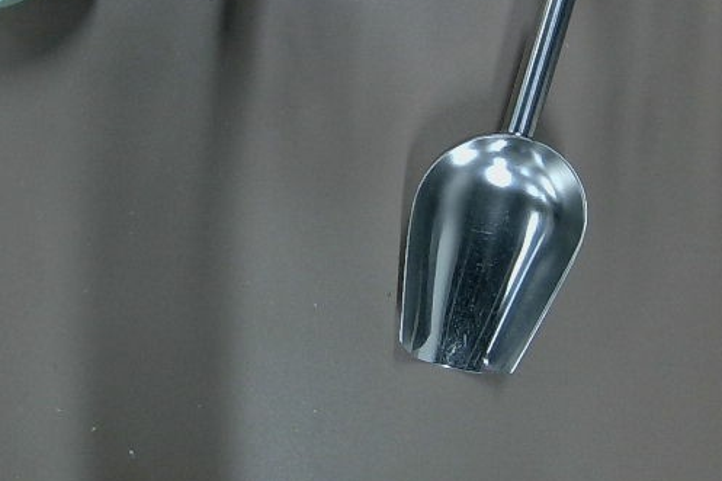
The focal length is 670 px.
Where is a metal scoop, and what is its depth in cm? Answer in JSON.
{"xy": [496, 228], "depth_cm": 38.7}
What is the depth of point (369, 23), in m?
0.418
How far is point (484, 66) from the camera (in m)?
0.418
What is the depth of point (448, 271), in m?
0.392
